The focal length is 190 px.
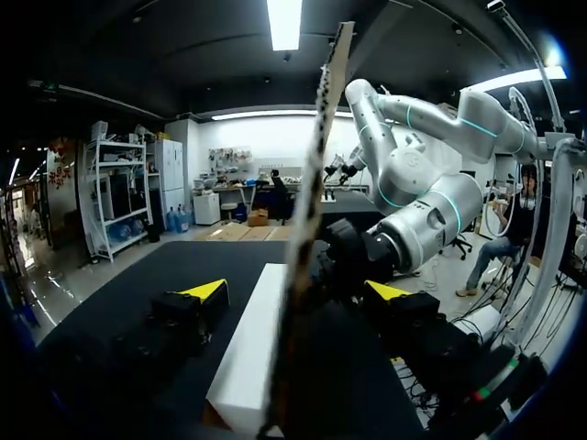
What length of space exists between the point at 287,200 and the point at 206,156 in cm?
264.1

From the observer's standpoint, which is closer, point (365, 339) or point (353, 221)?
point (365, 339)

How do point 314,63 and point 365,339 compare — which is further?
point 314,63

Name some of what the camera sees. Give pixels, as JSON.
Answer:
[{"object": "upright cardboard panel", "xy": [316, 192]}]

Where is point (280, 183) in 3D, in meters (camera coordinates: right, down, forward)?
(-0.305, -0.629, 3.858)

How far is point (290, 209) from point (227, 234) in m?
2.593

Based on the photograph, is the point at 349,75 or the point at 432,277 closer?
the point at 432,277

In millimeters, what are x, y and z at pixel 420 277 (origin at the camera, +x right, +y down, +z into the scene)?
(1313, 654, 1653)

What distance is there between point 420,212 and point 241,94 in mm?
5056

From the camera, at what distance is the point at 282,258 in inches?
22.69

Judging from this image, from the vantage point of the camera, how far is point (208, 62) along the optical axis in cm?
273.4

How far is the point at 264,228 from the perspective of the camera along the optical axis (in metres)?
1.690

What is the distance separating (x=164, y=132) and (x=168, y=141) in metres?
1.118

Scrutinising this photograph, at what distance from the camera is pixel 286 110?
443.4cm

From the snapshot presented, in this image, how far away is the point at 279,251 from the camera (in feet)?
2.089

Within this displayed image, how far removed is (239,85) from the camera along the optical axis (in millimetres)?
3965

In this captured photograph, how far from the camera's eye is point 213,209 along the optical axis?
378.1 cm

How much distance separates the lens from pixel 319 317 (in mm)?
320
